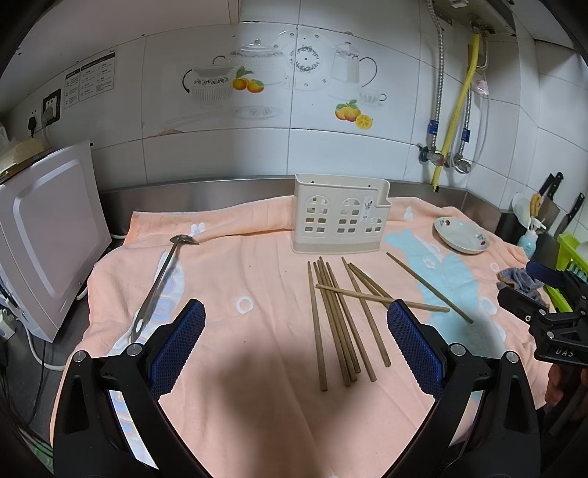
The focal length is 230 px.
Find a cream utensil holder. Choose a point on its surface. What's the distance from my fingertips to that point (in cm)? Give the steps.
Where the fingertips would meet: pixel (295, 296), depth ≈ 13.1 cm
Cream utensil holder: pixel (340, 215), depth ≈ 40.4 cm
Ahead = object depth − fingertip depth = 40.4 − 13.1 = 27.3 cm
Right of the fingertips ≈ 8.0 cm
Down from the fingertips ≈ -7.5 cm
Total distance = √(ahead² + right² + down²) = √(27.3² + 8.0² + (-7.5)²) = 29.4 cm
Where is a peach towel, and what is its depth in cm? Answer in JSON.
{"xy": [257, 386], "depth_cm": 20.8}
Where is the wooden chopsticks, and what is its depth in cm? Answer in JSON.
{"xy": [340, 324], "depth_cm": 29.5}
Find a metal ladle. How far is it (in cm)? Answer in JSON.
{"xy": [152, 292], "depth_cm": 29.4}
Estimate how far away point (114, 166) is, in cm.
37.9
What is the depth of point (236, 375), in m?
0.217
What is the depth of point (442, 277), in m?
0.394
